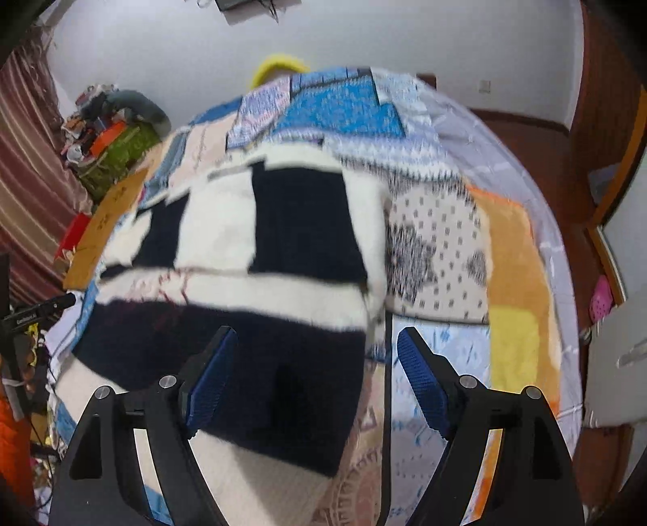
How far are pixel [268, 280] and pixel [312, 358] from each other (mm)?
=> 78
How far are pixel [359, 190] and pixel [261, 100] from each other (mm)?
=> 548
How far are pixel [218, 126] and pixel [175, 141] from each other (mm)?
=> 171
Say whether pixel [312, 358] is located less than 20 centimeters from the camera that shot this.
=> yes
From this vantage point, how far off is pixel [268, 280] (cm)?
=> 20.8
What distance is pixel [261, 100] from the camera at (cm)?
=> 57.8
